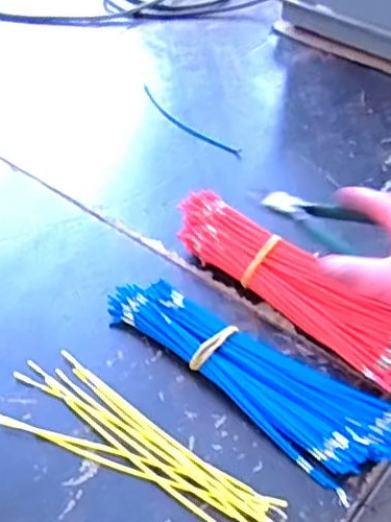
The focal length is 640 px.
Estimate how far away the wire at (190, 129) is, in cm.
74.6
